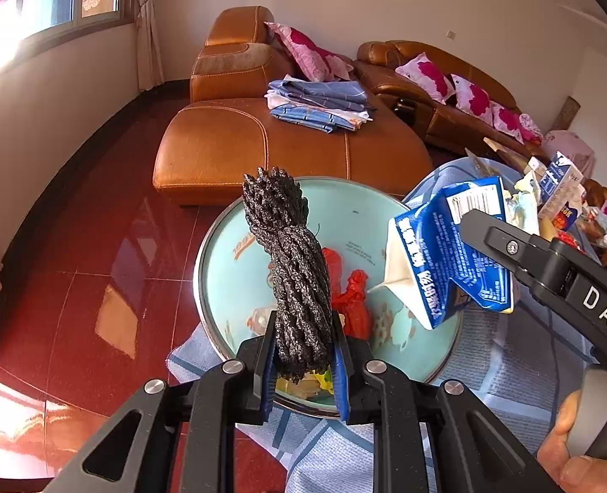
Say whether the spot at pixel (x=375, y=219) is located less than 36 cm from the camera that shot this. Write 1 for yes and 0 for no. 1
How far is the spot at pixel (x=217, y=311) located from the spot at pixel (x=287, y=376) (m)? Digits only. 0.084
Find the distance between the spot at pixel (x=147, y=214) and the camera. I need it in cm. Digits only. 96.6
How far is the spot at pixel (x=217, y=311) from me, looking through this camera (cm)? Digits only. 16.2
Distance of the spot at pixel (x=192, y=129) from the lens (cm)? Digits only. 74.1
